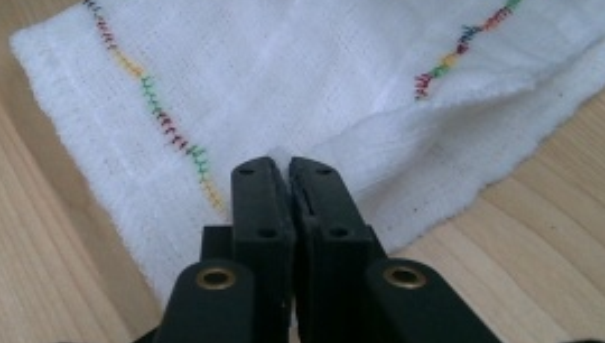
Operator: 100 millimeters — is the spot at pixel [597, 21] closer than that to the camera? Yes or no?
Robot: No.
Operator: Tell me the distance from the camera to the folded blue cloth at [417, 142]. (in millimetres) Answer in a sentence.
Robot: No folded blue cloth in view, so I can't say.
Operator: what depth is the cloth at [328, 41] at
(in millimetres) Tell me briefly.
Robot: Close to 167 millimeters.
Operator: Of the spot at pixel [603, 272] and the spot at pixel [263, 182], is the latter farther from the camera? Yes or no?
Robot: No.
